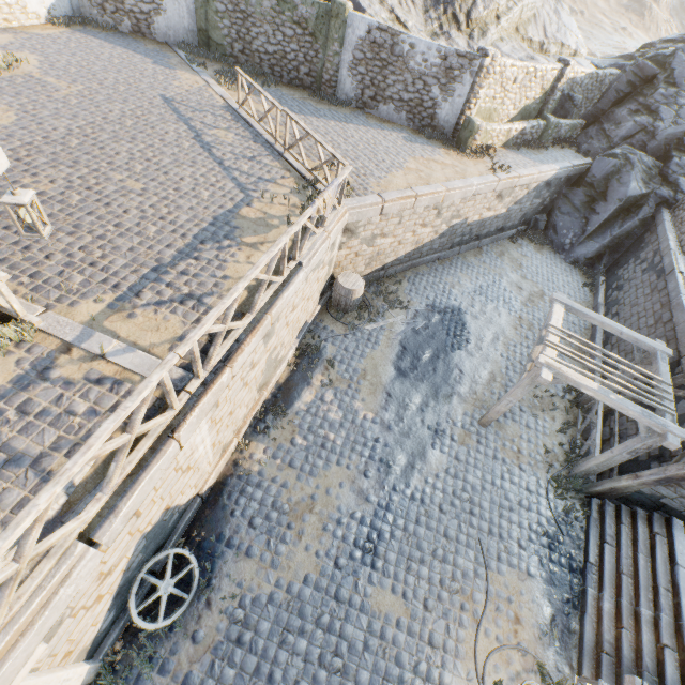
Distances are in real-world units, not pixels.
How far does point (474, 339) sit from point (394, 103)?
10.9 metres

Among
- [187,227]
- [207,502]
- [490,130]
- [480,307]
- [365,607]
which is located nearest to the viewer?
[365,607]

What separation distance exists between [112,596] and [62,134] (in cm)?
1133

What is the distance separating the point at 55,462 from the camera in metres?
4.48

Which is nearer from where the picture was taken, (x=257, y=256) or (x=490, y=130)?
(x=257, y=256)

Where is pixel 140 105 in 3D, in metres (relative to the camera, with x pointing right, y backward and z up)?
(-6.78, -11.51, 7.97)

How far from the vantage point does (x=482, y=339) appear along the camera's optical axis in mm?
12438

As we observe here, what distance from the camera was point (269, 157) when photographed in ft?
36.0

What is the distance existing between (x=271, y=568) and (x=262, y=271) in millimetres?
6200

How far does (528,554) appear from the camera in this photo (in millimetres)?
8078

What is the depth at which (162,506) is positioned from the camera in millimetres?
5695

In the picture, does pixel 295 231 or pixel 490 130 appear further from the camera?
pixel 490 130

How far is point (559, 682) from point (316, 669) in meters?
4.66

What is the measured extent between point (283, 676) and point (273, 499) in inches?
116

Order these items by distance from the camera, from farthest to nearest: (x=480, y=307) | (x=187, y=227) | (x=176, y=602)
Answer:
(x=480, y=307) → (x=187, y=227) → (x=176, y=602)

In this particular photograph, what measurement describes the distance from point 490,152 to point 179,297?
50.0 ft

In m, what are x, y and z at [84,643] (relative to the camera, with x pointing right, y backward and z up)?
(-3.75, -4.96, -4.37)

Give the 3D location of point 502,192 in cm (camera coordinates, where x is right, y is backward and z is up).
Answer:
(665, -1423, 625)

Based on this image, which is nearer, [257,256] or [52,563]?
[52,563]

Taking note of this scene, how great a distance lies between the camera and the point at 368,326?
11695 millimetres

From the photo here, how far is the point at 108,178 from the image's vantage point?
8.60 m

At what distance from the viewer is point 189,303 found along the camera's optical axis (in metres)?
6.60

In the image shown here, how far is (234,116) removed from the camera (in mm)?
12469
